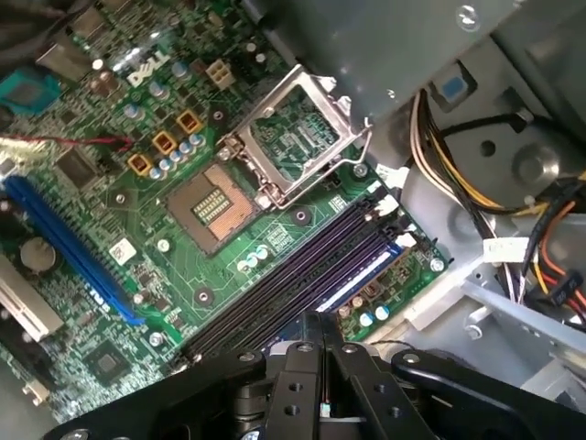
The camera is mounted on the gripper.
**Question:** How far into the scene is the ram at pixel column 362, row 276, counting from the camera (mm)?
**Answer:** about 195 mm

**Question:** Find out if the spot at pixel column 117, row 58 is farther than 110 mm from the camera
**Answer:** yes

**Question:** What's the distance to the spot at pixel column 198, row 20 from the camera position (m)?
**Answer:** about 0.204 m

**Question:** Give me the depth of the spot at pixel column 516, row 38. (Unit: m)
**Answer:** about 0.205 m

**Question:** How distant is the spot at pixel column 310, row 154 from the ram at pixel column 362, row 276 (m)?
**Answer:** about 0.075 m

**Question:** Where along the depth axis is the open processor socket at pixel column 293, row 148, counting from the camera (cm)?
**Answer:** about 20.9 cm

